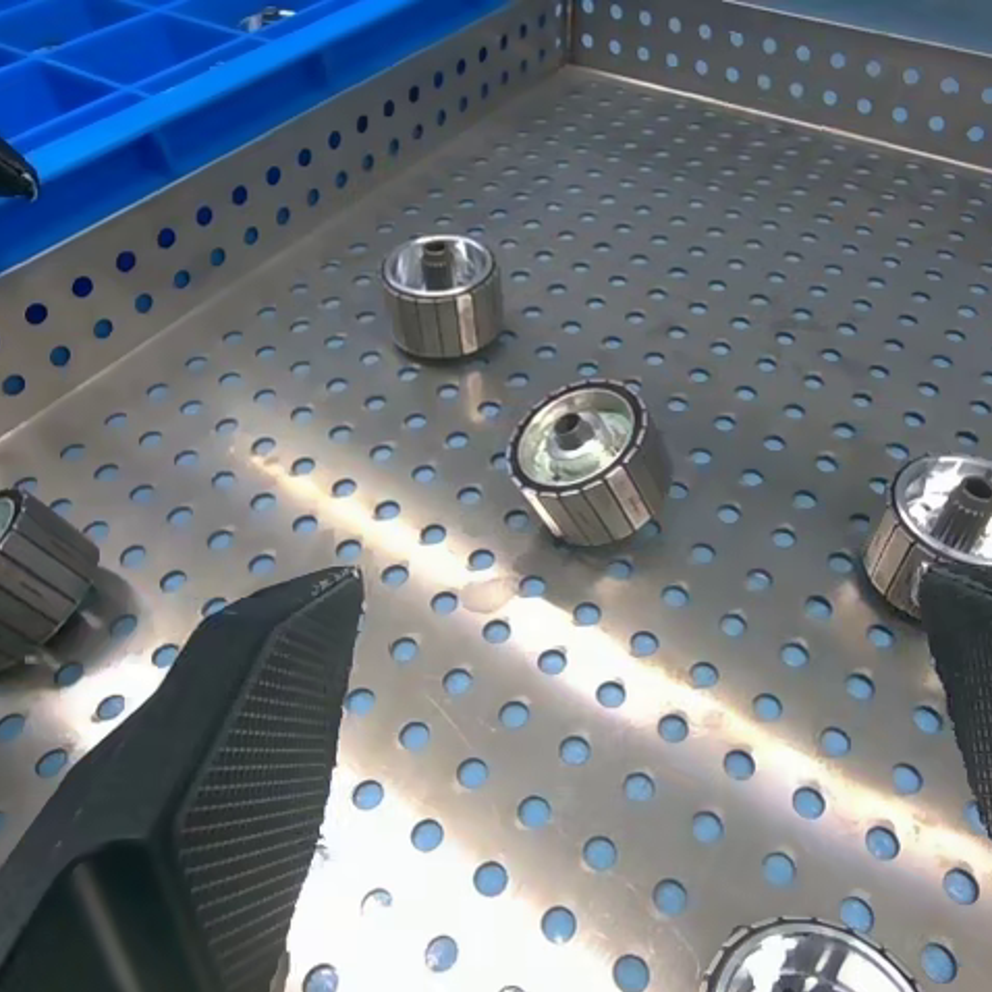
true width of the flanged metal roller at pixel (590, 465) (meters): 0.038
estimated depth of the flanged metal roller at pixel (590, 465) (meters): 0.215
